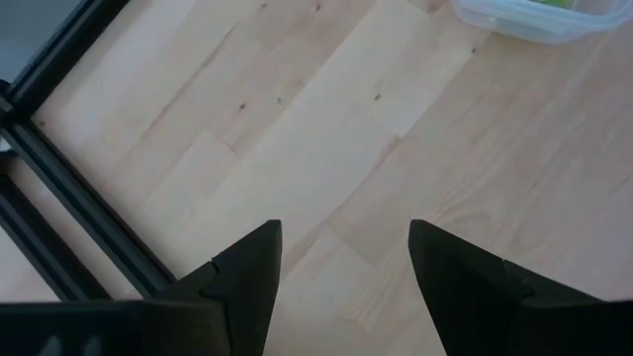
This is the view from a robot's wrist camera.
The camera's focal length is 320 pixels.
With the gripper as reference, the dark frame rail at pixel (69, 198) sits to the left.
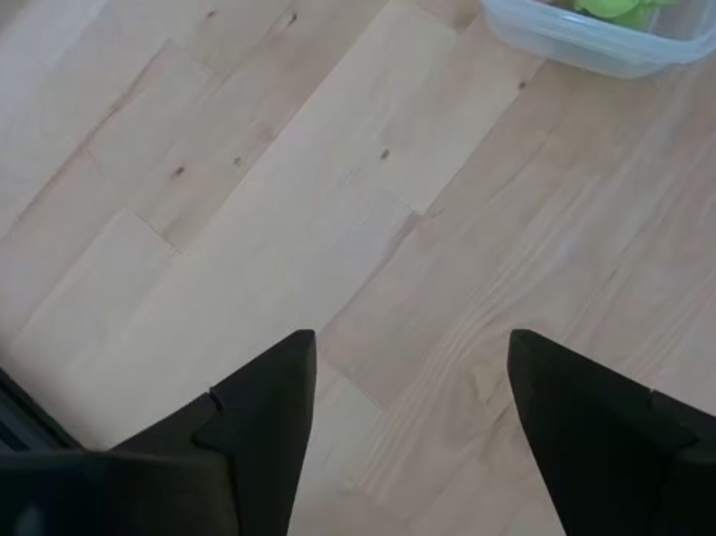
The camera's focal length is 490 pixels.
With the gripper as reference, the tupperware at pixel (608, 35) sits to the right.
